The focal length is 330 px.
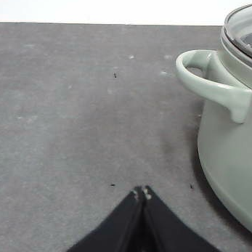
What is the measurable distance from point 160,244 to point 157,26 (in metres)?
0.686

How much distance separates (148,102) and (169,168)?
133 millimetres

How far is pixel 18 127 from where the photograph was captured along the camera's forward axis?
382 millimetres

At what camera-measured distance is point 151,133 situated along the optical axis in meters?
0.373

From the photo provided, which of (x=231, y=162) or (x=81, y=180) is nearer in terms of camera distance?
(x=231, y=162)

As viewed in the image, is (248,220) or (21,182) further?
(21,182)

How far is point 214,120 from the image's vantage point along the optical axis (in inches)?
9.78

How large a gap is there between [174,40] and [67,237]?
0.490 metres

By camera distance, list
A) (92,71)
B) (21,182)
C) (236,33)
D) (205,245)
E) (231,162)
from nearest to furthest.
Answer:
(205,245) → (231,162) → (236,33) → (21,182) → (92,71)

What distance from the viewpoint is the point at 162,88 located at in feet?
1.548

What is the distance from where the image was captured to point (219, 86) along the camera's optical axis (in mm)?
202

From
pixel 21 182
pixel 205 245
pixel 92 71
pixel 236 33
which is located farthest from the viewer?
pixel 92 71

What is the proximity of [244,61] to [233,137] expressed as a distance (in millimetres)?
52

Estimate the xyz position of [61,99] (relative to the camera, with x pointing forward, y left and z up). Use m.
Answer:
(0.441, 0.085, 0.035)

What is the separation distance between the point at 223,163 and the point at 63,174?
152 millimetres

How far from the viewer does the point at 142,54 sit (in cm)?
58.0

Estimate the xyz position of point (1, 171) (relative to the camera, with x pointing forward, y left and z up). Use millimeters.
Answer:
(319, 117, -43)

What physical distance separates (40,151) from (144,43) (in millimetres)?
365

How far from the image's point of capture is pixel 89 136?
1.204 ft

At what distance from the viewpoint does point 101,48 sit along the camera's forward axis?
0.606 metres

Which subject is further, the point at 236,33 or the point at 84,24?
the point at 84,24

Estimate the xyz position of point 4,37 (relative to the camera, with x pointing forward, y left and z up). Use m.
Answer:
(0.648, 0.231, 0.169)

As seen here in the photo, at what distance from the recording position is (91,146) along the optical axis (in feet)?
1.156
